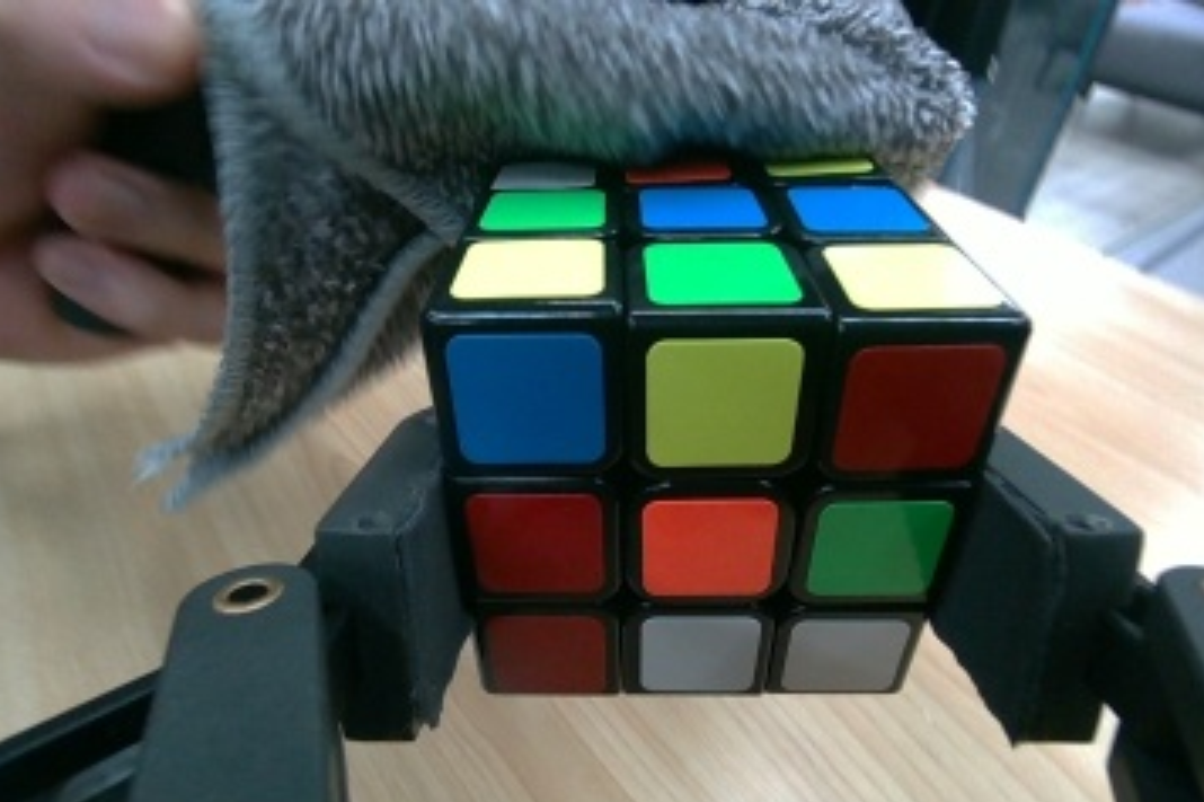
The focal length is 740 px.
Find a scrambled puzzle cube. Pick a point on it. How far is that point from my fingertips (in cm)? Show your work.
Where the fingertips would meet: at (688, 448), depth ~ 11.2 cm
Scrambled puzzle cube: at (722, 444), depth ~ 7.4 cm
Ahead = object depth - fingertip depth = 7.4 - 11.2 = -3.8 cm
Right of the fingertips ~ 0.0 cm
Down from the fingertips ~ -0.3 cm
Total distance = sqrt(ahead**2 + right**2 + down**2) = sqrt((-3.8)**2 + 0.0**2 + (-0.3)**2) = 3.8 cm
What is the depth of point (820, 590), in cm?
8.5
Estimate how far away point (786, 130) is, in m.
0.096
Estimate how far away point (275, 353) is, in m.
0.134
